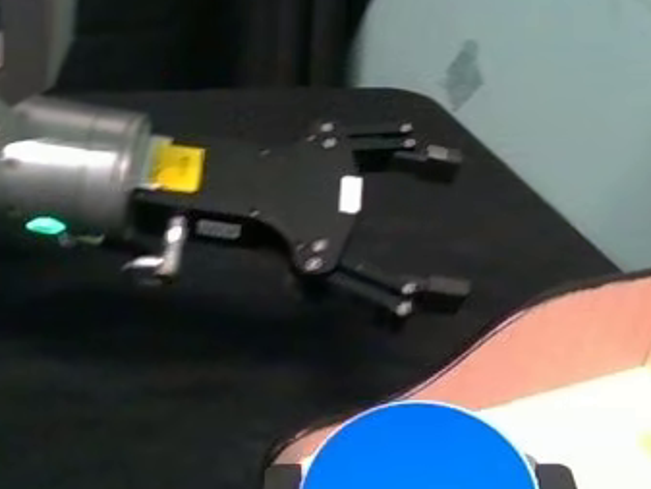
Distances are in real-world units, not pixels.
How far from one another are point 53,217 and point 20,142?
33mm

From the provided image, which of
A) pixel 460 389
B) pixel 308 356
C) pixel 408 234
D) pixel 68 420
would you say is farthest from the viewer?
pixel 408 234

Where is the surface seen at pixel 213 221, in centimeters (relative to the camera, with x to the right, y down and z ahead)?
(-4.8, -1.0, 33.2)

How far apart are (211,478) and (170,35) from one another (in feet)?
2.278

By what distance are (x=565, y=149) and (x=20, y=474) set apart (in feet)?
1.573

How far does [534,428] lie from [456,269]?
25.7 centimetres

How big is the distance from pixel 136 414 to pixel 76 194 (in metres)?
0.136

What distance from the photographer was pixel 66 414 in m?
0.400

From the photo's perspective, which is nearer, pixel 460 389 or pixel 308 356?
pixel 460 389

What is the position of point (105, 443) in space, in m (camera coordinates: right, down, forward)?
(-0.109, 0.099, 0.386)

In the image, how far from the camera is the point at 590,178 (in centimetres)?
60.7

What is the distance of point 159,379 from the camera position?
1.401 ft

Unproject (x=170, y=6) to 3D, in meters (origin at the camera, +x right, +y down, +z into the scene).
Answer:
(-0.183, -0.285, 0.929)

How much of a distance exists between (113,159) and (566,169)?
1.415ft

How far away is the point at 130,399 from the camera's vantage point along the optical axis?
0.413 metres

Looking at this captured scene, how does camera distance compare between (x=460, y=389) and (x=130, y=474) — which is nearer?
(x=460, y=389)

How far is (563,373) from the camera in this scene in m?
0.319

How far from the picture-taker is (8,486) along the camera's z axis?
14.20 inches

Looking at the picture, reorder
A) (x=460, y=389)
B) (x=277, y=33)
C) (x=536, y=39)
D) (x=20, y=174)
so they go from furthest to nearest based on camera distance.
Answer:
(x=277, y=33)
(x=536, y=39)
(x=20, y=174)
(x=460, y=389)

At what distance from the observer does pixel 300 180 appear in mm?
343

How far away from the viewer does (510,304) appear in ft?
1.726

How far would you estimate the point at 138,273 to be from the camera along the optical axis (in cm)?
32.5

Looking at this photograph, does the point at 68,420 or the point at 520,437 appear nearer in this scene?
the point at 520,437
